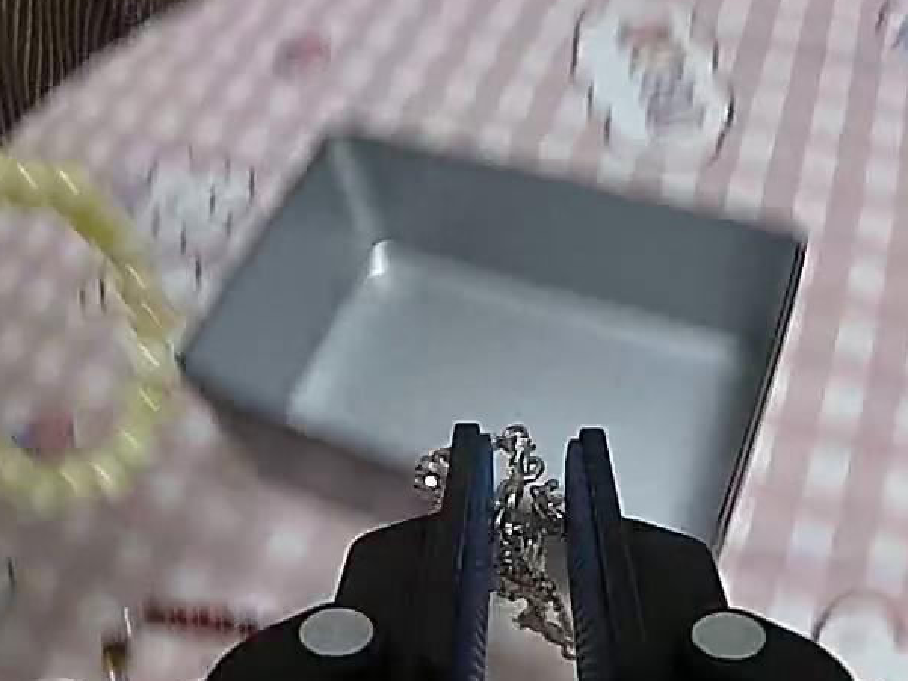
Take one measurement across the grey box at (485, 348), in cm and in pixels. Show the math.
True span ≈ 16.2 cm
Endpoints: (224, 288), (760, 412)
Span in the image = √((760 - 224)² + (412 - 288)²) = 550 px
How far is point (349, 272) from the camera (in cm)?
30.6
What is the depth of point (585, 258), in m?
0.281
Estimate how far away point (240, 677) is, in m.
0.069
